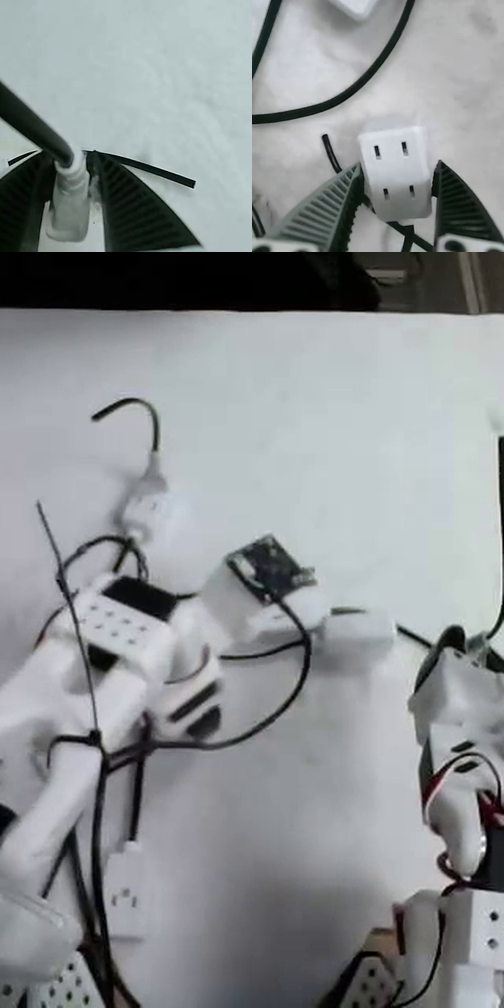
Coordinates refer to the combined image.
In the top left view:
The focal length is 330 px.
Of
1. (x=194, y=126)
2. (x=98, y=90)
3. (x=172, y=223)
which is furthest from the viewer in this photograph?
(x=98, y=90)

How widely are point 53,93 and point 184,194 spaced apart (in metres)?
0.125

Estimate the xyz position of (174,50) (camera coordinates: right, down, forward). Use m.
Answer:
(0.036, -0.057, 0.253)

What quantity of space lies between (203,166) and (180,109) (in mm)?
42

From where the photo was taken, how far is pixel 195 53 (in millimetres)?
248

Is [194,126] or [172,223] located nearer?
[172,223]

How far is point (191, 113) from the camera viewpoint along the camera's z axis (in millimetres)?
228

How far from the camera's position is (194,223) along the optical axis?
0.198 m

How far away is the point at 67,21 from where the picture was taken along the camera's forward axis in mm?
288

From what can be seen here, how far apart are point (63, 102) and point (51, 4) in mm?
109

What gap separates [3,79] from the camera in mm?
274

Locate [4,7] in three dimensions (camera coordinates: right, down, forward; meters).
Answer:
(-0.118, -0.117, 0.314)

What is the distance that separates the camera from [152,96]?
0.240 m

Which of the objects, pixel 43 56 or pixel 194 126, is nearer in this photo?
pixel 194 126

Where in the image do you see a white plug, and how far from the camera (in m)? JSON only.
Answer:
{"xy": [68, 202], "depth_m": 0.119}

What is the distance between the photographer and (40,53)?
27.9 cm

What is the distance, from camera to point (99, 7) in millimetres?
288

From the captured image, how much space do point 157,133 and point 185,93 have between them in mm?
36
